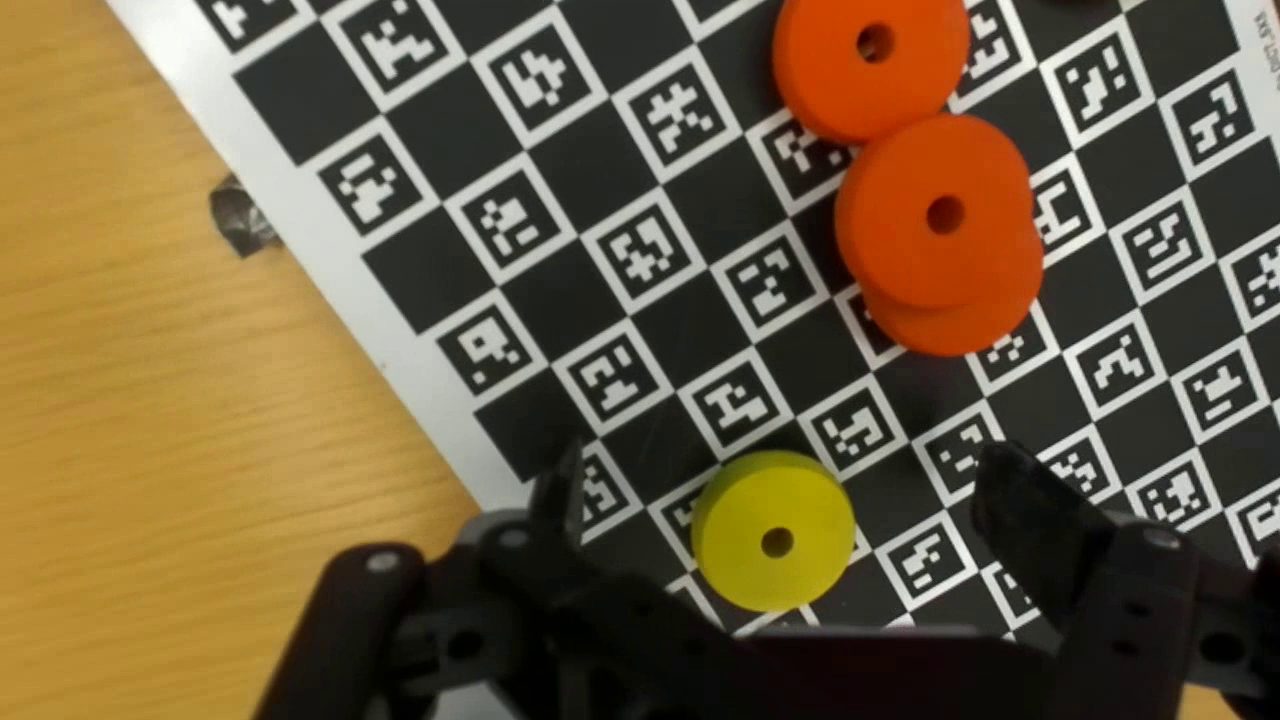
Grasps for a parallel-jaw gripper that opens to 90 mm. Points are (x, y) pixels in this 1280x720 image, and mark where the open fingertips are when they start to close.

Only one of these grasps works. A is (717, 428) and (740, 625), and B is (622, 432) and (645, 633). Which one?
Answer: A

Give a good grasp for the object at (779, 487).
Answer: [[656, 583], [880, 462]]

